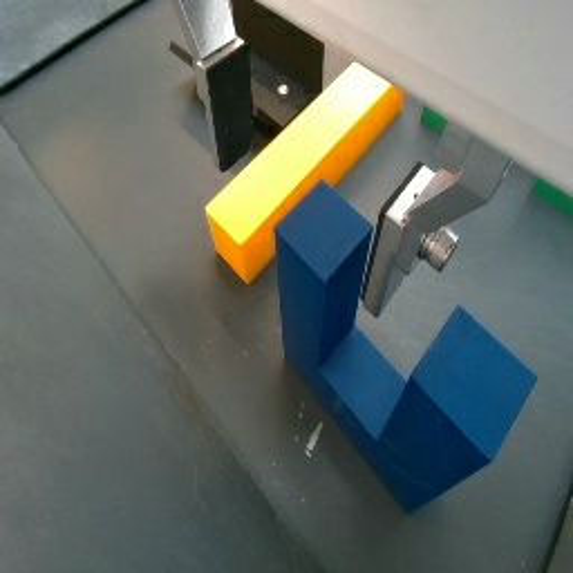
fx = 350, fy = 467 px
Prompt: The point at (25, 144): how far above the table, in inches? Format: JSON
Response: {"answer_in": 0.0}

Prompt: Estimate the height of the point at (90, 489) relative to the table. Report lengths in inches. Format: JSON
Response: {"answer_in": 2.4}

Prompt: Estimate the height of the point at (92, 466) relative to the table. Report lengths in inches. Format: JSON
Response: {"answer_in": 2.3}

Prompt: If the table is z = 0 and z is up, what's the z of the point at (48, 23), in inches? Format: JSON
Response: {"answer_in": 0.8}

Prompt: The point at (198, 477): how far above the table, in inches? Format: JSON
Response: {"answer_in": 1.2}

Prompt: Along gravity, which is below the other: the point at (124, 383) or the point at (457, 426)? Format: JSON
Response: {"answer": "point at (124, 383)"}

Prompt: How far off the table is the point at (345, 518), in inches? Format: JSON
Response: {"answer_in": 0.0}

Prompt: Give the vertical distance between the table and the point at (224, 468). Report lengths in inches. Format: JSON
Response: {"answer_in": 0.7}

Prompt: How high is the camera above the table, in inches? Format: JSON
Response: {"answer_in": 8.5}

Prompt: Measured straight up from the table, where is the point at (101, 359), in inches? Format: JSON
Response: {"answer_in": 1.5}

